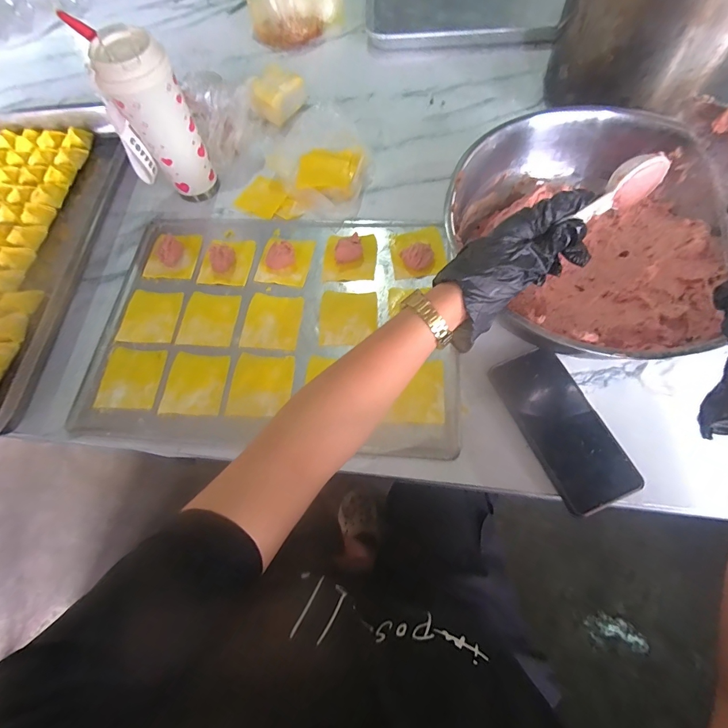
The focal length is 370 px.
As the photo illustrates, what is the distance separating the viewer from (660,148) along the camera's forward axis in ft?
1.422

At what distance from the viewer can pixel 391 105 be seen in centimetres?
65.4

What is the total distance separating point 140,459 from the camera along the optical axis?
111.3cm

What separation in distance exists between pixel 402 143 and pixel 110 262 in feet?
1.619

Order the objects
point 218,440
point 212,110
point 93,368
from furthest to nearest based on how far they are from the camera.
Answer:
point 212,110 → point 93,368 → point 218,440

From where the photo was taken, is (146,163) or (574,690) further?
(574,690)

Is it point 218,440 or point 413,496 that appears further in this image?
point 413,496

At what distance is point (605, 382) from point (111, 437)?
0.573 metres

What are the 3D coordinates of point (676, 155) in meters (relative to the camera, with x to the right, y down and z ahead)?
(0.354, -0.236, 0.420)

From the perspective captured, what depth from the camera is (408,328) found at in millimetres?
299

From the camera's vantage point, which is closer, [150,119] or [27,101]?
[150,119]

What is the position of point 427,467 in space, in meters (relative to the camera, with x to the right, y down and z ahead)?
(0.067, 0.108, 0.389)

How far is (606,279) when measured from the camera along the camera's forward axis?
1.322ft

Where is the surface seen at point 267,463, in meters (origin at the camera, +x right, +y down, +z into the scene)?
(-0.073, 0.075, 0.280)

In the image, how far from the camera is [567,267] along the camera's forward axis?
42.9 cm

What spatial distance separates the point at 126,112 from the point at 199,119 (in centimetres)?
12.4

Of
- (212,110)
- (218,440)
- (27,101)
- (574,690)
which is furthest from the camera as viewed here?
(574,690)

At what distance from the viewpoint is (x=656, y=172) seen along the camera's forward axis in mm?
282

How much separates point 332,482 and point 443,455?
720mm

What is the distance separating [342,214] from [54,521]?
1.189 meters

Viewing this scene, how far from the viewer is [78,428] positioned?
1.433 ft

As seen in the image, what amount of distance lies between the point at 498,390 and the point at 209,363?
0.348 metres

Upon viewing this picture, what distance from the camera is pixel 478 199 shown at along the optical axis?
18.16 inches
